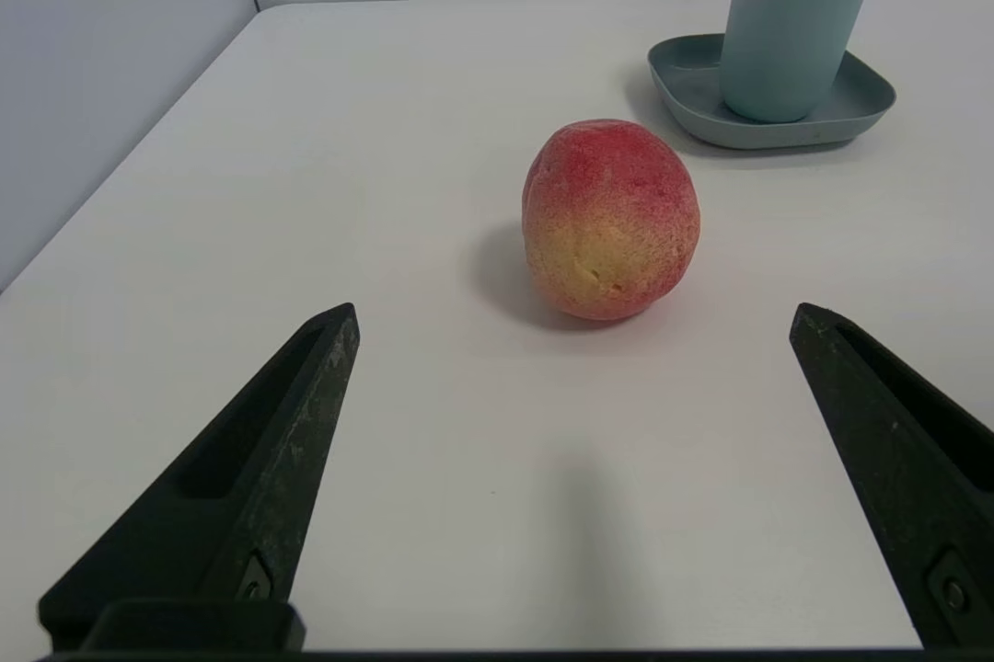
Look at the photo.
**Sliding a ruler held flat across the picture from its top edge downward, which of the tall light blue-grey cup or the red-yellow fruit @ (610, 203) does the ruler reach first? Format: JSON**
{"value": "the tall light blue-grey cup"}

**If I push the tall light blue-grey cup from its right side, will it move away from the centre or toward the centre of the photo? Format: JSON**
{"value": "toward the centre"}

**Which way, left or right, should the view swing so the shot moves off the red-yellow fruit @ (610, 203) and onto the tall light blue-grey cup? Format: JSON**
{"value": "right"}

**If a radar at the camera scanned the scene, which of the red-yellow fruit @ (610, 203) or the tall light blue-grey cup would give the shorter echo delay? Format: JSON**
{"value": "the red-yellow fruit"}

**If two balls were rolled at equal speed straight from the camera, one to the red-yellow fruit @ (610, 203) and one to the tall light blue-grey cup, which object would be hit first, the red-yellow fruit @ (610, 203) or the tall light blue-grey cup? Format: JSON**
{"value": "the red-yellow fruit"}

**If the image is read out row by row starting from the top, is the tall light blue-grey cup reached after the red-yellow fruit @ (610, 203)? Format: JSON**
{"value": "no"}

